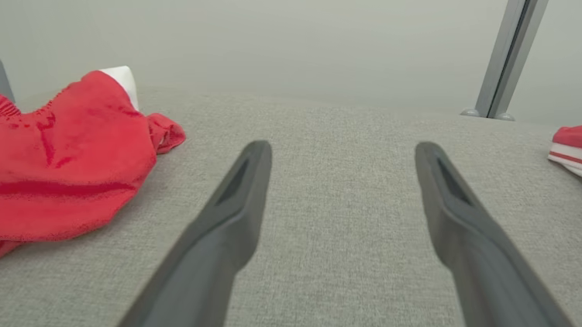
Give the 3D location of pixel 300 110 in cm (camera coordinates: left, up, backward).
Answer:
(-1.0, 5.7, -40.8)

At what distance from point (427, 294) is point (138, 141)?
20.4 centimetres

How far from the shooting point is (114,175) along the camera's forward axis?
0.816 ft

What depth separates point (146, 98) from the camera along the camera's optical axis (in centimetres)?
43.8

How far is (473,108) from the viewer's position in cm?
69.3

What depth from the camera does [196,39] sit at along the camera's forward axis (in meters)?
0.720

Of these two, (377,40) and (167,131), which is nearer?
(167,131)

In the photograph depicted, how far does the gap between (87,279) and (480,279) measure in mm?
218

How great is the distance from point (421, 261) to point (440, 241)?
163 mm

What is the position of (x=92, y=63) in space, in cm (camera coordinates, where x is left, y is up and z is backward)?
(38.3, 19.6, -79.0)

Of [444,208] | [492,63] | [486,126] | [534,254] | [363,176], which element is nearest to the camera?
[444,208]

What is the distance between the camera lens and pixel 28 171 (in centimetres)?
23.4

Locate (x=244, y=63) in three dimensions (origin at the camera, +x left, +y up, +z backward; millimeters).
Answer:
(87, 190, -729)

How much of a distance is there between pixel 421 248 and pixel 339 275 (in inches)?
2.22

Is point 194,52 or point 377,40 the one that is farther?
point 194,52

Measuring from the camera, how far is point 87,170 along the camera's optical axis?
25.0cm

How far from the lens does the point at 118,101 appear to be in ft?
0.900

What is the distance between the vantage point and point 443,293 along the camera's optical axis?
21.1 cm

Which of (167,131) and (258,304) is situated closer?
(258,304)

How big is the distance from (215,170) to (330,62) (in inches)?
17.85

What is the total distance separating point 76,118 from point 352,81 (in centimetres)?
52.2

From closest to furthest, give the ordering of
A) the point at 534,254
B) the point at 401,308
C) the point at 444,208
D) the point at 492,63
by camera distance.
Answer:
the point at 444,208 < the point at 401,308 < the point at 534,254 < the point at 492,63

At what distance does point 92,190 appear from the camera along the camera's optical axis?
0.246m
